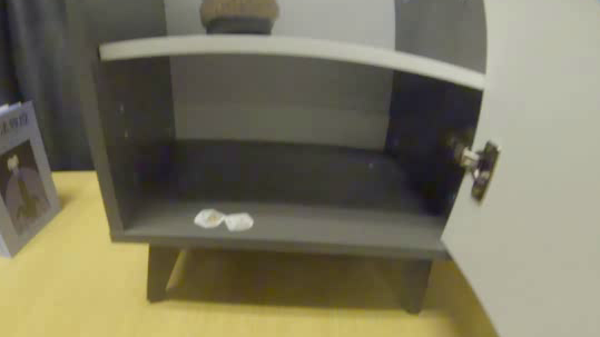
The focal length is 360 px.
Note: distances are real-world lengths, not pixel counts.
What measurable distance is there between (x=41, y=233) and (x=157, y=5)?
467 millimetres

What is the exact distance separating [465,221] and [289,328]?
0.741 ft

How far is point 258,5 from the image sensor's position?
11.48 inches

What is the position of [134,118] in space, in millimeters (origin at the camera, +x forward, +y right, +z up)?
(355, -166, 68)

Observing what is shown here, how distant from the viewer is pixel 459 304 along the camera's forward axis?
1.389ft

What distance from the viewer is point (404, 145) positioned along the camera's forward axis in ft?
1.772

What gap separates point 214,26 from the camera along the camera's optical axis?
0.307 metres

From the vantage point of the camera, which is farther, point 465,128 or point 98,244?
point 98,244

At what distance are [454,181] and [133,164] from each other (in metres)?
0.341

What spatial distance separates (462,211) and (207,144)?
398mm

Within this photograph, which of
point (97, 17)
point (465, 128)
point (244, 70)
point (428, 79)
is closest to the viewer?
point (97, 17)

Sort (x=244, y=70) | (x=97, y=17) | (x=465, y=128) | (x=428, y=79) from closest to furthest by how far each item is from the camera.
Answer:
(x=97, y=17), (x=465, y=128), (x=428, y=79), (x=244, y=70)

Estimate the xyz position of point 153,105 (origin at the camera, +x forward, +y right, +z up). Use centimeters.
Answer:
(43.1, -17.4, 10.0)

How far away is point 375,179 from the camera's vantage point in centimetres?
49.9

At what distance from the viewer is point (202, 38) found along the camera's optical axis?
270mm

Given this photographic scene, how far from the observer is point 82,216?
1.789 feet

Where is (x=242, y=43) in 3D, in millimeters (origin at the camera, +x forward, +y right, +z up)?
(275, -37, 116)

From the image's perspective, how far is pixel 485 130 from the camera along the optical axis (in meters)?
0.304

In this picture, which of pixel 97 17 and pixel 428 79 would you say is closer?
pixel 97 17

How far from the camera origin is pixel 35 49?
680mm

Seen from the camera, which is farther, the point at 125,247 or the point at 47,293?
the point at 125,247

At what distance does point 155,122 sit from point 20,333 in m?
0.351

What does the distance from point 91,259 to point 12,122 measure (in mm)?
278
